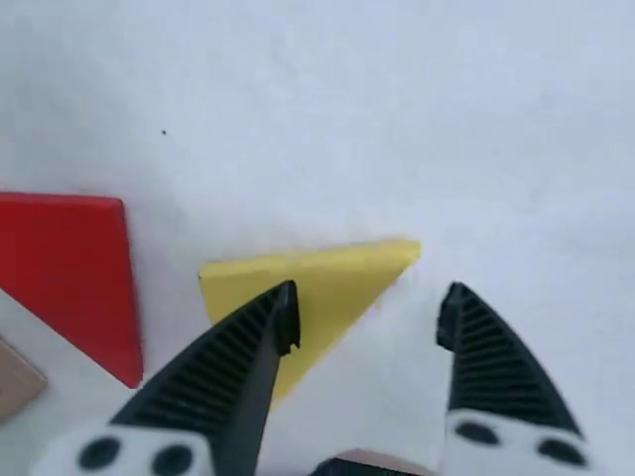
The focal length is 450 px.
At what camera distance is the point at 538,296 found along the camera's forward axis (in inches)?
5.62

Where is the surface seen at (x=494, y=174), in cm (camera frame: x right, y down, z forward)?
(4.9, -1.9, 13.0)

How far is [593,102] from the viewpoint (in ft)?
0.398

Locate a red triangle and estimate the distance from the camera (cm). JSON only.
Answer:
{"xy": [74, 262], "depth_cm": 13.9}

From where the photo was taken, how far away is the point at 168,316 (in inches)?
6.09

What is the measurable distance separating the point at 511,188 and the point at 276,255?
74mm

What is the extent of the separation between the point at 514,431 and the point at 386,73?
0.092 meters

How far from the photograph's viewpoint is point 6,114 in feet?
0.436

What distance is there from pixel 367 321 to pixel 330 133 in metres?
0.064

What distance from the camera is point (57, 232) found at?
0.135 meters

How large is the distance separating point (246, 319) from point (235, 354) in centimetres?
1.3

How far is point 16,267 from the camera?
141 millimetres

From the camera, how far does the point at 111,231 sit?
0.135 meters

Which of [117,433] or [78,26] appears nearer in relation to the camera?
[117,433]

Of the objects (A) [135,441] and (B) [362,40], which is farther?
(B) [362,40]

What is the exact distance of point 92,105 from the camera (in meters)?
0.131

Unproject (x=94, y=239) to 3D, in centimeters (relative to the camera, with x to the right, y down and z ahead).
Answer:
(-7.0, 0.0, 13.6)

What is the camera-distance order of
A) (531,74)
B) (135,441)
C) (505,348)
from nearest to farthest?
(135,441)
(505,348)
(531,74)
